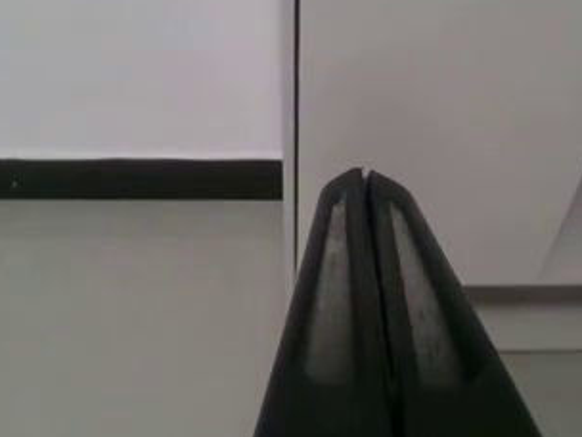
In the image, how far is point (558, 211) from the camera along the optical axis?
631 mm

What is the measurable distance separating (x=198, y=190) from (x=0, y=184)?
307mm

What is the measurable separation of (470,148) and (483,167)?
0.030 metres

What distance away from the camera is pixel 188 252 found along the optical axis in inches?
37.57

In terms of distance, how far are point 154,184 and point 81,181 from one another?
0.371 feet

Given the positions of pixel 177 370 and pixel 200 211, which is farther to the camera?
pixel 200 211

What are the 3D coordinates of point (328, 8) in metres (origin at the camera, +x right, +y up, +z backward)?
(0.028, 0.158, -0.471)

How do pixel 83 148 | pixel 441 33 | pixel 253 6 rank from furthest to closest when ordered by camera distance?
pixel 83 148
pixel 253 6
pixel 441 33

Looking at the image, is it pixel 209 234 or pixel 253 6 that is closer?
pixel 253 6

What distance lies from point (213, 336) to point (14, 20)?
49.0 centimetres

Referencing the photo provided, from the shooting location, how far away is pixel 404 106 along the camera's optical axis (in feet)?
1.761

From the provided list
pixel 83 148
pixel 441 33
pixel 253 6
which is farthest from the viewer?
pixel 83 148

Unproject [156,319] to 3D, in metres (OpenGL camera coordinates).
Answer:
(-0.187, -0.139, -0.878)

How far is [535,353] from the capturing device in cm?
83.9

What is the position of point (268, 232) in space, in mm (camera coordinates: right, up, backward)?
(-34, -22, -978)

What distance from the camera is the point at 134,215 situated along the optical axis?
100.5cm

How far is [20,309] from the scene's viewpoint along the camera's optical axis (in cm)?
88.9

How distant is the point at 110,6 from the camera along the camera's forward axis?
809mm

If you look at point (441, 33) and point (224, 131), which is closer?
point (441, 33)

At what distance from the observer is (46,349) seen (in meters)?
0.847

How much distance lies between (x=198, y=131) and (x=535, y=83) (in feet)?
1.787

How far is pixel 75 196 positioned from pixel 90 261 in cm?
13.0

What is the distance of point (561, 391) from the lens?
0.805 metres
